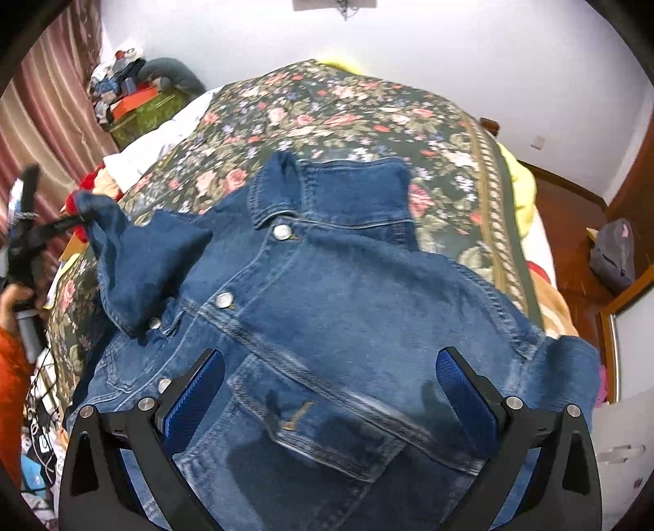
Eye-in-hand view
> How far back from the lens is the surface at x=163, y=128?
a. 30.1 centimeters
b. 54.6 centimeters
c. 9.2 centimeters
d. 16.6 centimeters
b. 54.6 centimeters
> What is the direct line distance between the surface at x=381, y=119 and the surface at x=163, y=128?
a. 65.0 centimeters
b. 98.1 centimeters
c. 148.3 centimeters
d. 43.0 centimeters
a. 65.0 centimeters
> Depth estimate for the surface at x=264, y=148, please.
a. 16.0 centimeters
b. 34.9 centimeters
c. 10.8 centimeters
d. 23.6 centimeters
b. 34.9 centimeters
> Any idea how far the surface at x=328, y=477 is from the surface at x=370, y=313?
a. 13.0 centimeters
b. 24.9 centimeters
a. 13.0 centimeters
